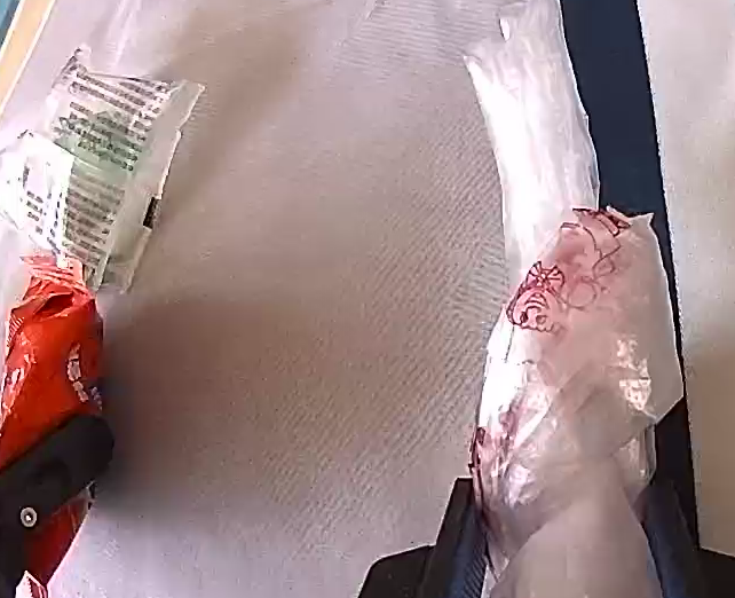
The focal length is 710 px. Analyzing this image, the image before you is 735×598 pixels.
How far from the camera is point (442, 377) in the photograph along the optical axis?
0.155 metres

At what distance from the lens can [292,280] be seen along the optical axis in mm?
188

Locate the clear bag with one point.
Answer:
(575, 529)

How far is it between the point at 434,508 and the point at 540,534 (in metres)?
0.055

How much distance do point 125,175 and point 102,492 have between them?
0.099m

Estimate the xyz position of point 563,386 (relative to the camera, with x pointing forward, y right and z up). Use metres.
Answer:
(0.096, 0.028, -0.012)

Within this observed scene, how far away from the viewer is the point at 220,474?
182 mm

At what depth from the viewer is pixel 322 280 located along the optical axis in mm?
182

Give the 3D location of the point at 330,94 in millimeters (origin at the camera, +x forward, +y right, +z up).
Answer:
(205, -13, 60)

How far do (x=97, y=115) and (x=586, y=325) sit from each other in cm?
19.1

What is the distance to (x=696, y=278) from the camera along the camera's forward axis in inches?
5.15

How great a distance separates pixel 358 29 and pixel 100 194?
0.329 feet

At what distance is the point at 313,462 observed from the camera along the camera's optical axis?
6.57 inches

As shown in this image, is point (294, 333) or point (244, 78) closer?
point (294, 333)

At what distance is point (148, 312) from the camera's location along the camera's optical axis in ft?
0.715

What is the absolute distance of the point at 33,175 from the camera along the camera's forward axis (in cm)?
24.2

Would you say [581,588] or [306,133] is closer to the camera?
[581,588]

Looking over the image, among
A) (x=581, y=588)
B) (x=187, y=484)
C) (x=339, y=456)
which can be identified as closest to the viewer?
(x=581, y=588)
